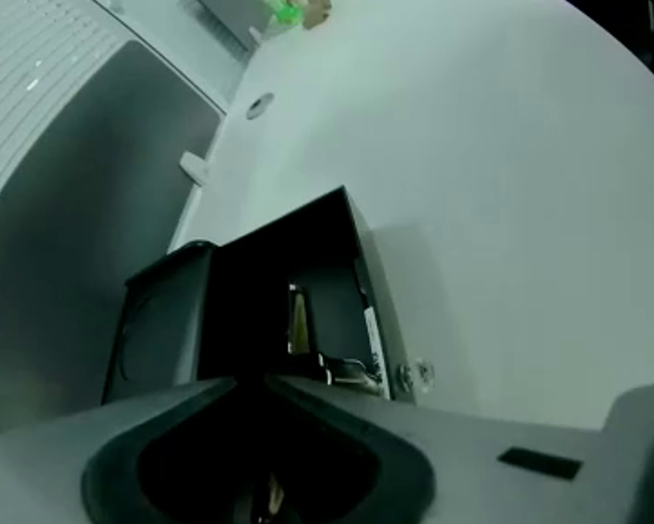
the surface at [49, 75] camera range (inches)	8.2
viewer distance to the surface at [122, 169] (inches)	11.6
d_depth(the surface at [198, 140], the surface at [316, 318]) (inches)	8.6
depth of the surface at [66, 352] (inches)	8.3
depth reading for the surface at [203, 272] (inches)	7.8
